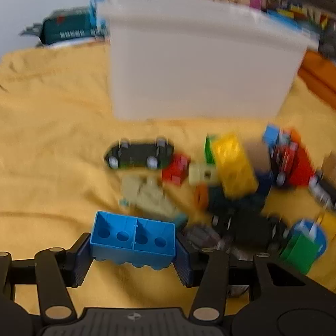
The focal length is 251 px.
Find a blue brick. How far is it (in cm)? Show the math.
Location: (132, 239)
Edges: (129, 263), (137, 217)
Span in pixels = √((137 - 129)² + (263 - 217)²) = 47 px
Actual span ≈ 2.6 cm
Distance = focal length × actual span / span in pixels = 251 × 2.6 / 47 = 13.9 cm
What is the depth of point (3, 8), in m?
0.584
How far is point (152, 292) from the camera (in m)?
0.153
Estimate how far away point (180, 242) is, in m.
0.125
